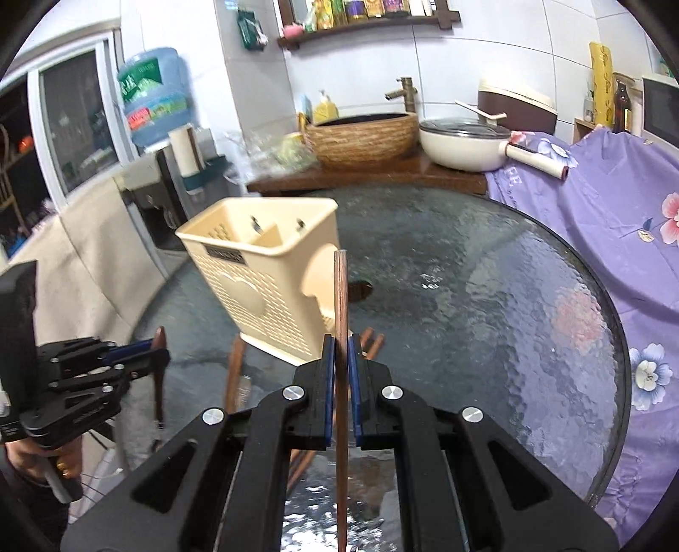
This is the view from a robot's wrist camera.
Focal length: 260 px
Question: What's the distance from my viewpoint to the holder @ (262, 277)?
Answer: It's 7 inches away.

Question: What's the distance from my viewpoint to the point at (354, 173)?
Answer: It's 28 inches away.

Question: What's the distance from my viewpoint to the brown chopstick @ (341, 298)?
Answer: It's 5 inches away.

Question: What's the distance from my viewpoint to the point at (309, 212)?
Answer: It's 8 inches away.

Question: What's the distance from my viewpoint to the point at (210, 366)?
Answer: It's 11 inches away.

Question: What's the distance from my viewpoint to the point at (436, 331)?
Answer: It's 10 inches away.

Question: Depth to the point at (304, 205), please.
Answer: 8 inches, roughly.

